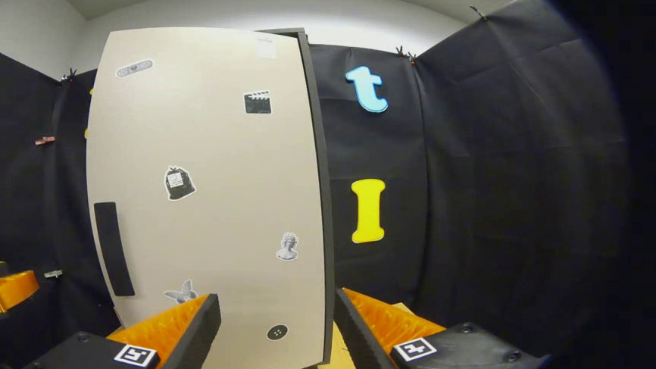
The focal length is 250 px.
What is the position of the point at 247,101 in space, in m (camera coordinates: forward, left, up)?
(0.329, 0.115, 0.144)

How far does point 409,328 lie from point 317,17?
1.544m

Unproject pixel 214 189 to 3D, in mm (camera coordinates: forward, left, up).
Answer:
(293, 148, -7)

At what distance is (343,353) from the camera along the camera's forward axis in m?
0.611

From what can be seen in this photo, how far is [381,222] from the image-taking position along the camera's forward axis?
1.124 m

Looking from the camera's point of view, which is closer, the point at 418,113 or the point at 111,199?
the point at 111,199

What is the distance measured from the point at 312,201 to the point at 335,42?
1.145 meters

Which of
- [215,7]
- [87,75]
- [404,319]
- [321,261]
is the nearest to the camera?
[404,319]

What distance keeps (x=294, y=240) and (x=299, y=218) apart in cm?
4.0

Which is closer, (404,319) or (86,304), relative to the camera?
(404,319)

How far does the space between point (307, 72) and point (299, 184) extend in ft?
0.780

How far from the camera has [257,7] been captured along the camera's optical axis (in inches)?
38.75

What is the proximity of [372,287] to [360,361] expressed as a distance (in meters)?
1.176

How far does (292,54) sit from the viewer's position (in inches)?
15.38

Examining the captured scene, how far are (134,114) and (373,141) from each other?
999mm

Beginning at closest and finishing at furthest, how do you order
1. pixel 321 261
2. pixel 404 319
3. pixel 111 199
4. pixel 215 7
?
pixel 404 319 → pixel 111 199 → pixel 321 261 → pixel 215 7

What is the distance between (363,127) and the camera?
1089 millimetres

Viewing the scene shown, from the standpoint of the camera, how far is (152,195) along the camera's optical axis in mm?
241

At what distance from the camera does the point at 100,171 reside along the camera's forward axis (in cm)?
19.7

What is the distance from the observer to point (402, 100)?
1152 mm

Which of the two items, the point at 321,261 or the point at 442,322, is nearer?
the point at 321,261

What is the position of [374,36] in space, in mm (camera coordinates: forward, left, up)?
(1182, -341, 977)

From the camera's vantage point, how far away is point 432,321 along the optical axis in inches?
41.12
